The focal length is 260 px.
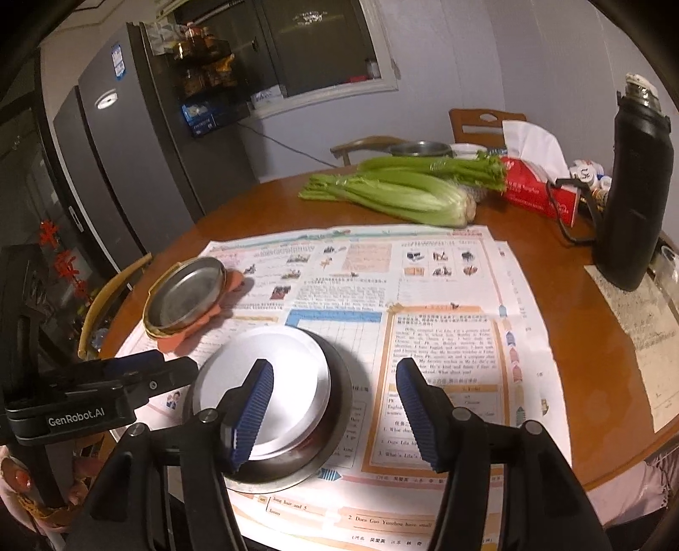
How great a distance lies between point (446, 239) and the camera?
0.345 m

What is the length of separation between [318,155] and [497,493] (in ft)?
5.174

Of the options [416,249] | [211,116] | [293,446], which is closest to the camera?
[293,446]

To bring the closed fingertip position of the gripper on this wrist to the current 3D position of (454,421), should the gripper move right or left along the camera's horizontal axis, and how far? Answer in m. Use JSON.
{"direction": "right", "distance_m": 0.038}

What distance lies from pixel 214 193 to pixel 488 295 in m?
1.228

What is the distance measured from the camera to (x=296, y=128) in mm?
1245

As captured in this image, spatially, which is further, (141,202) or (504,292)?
(141,202)

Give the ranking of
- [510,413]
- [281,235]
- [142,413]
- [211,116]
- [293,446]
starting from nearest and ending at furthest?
[293,446], [510,413], [142,413], [281,235], [211,116]

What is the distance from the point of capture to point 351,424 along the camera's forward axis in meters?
0.193

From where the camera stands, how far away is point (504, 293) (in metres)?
0.251

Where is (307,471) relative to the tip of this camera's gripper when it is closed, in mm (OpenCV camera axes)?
(-20, 72, 6)

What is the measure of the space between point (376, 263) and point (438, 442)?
289 mm

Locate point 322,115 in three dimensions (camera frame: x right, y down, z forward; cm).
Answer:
(-7.6, -99.1, 118.0)

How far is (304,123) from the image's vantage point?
121.8 cm

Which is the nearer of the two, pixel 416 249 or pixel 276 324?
pixel 276 324

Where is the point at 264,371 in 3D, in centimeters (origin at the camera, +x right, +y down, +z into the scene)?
(-3.2, 3.3, 10.9)

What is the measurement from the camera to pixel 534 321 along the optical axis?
8.44 inches

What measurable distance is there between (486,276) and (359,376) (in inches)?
7.60

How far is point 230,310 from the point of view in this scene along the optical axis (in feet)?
1.096

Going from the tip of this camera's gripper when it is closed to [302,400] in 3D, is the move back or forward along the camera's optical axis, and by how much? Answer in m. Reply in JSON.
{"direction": "forward", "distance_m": 0.026}

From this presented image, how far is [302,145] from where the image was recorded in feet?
4.318

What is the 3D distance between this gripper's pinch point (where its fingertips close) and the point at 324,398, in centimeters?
3.7

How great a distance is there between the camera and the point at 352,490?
15.2 cm

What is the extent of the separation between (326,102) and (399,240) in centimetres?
123.1

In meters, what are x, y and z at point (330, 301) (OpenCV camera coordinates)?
(-0.007, 0.006, 0.303)

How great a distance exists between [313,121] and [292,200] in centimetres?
95.3
